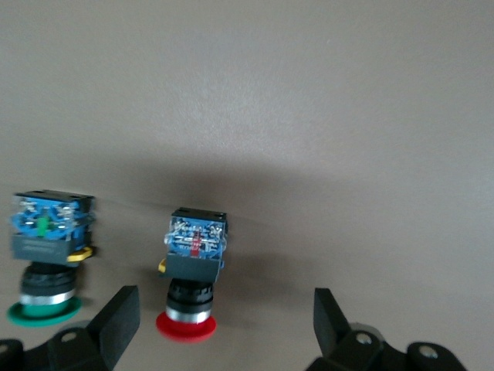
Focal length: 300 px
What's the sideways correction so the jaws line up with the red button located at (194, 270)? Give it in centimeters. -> Left: 2.2 cm
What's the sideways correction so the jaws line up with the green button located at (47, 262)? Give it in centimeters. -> Left: 10.6 cm
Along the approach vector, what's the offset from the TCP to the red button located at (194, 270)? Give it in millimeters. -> 16 mm
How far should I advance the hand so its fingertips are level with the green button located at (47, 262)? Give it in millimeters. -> 10 mm
